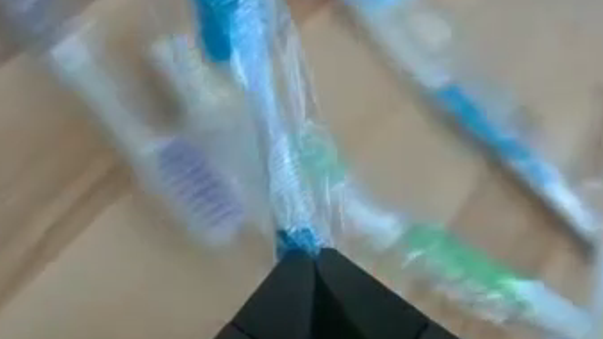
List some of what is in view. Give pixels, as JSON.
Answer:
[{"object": "wrapped blue-and-white toothbrush", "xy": [231, 47]}]

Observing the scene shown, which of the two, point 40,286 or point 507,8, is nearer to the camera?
point 40,286

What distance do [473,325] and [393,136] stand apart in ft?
0.236

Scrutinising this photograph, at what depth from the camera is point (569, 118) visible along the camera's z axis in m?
0.267

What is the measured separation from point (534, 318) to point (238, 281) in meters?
0.127

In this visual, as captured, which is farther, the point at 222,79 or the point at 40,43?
the point at 222,79

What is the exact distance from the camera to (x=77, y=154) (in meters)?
0.141

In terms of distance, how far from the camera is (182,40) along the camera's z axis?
0.535ft

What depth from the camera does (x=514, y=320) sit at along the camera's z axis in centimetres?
21.9

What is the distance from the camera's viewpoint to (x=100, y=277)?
13.9 cm

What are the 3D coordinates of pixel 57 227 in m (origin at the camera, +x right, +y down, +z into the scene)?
(-0.059, 0.014, 0.135)

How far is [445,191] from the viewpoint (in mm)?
213

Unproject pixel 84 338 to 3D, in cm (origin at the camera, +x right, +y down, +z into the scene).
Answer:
(-5.2, 4.0, 13.4)

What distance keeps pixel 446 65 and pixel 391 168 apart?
55 mm

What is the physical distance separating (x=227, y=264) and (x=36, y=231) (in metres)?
0.051

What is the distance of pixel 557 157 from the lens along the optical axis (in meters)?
0.256

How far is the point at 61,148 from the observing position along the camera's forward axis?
13.9 cm

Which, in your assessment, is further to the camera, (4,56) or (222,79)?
(222,79)
